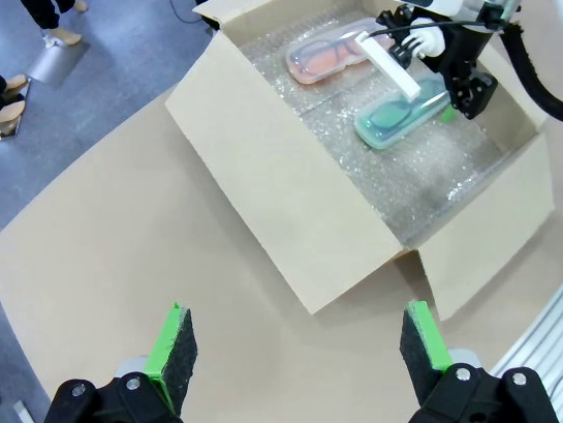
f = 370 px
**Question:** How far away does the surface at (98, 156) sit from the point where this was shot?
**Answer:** 0.496 m

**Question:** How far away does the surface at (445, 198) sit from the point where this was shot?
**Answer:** 0.464 m

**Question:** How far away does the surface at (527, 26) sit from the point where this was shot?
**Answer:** 0.559 m

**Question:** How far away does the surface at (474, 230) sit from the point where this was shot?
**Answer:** 0.373 m

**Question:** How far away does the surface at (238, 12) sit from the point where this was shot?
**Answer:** 0.445 m

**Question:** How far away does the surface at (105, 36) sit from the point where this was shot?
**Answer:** 1.636 m

